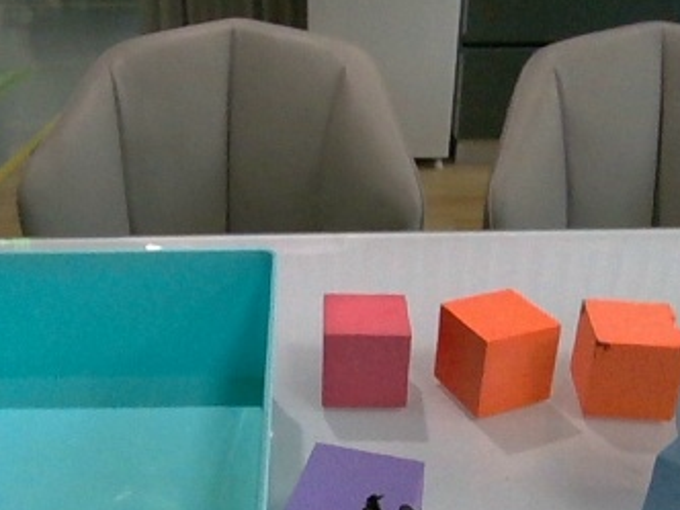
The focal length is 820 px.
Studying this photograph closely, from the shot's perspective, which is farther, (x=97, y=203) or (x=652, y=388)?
(x=97, y=203)

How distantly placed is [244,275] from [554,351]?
0.215 m

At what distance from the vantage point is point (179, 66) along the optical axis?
1019 mm

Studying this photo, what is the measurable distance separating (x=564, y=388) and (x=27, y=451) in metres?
0.375

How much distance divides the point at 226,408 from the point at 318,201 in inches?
18.85

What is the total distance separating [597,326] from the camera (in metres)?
0.552

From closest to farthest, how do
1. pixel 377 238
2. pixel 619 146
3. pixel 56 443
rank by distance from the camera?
pixel 56 443 → pixel 377 238 → pixel 619 146

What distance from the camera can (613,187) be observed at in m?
1.055

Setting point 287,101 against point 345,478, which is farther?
point 287,101

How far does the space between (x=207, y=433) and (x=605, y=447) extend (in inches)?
10.26

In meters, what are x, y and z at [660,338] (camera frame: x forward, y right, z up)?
(0.537, 0.207, -0.055)

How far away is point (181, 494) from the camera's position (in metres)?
0.479

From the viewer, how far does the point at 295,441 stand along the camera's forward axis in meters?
0.531

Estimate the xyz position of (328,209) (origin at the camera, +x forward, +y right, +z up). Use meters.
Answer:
(0.995, -0.014, 0.052)

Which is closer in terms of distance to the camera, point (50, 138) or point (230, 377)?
point (230, 377)

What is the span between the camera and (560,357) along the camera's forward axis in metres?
0.633

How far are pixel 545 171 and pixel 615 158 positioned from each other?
110 millimetres

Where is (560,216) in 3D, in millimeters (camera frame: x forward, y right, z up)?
(1030, 269, 46)

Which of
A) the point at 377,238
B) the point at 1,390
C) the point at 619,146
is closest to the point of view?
the point at 1,390

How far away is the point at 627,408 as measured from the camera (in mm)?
553

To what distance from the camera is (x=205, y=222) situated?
1038mm

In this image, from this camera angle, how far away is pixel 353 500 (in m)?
0.384

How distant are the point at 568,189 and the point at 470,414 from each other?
1.794ft
